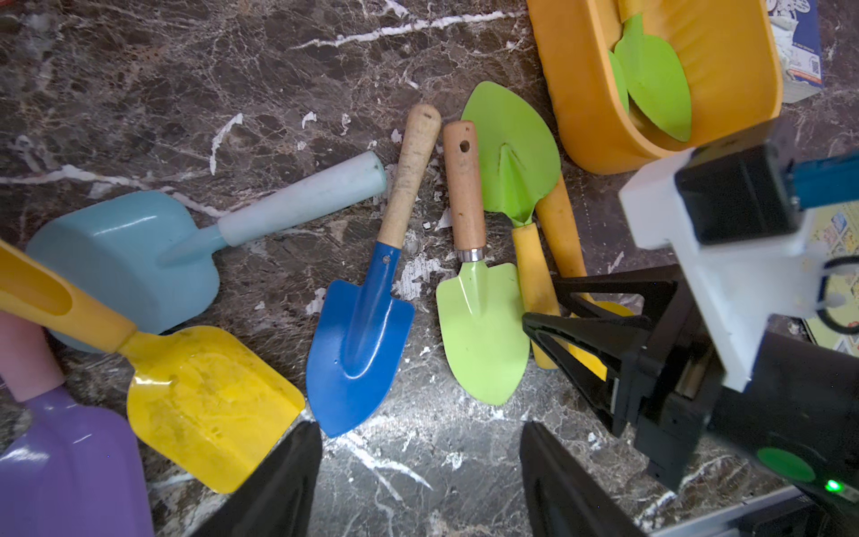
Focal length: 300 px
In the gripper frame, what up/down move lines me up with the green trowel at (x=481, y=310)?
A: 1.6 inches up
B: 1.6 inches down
B: 1.6 inches down
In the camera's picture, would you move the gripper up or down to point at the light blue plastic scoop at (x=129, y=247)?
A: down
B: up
B: up
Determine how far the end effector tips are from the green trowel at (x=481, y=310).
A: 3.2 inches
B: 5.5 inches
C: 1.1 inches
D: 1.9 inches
B: 5.5 inches
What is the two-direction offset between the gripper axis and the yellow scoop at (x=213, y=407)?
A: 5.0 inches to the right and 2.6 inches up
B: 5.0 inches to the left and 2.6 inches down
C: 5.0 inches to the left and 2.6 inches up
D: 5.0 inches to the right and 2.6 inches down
B: 5.0 inches to the left and 2.6 inches down
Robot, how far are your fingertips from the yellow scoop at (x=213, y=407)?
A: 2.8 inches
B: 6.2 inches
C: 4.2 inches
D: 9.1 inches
B: 6.2 inches
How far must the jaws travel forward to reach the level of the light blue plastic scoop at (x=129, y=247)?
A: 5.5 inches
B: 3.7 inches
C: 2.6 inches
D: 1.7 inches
B: 3.7 inches
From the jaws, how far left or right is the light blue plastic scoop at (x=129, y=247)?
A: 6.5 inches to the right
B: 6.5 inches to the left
B: 6.5 inches to the left
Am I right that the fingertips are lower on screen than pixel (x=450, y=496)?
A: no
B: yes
A: no
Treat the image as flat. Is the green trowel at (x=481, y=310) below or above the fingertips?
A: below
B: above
B: above
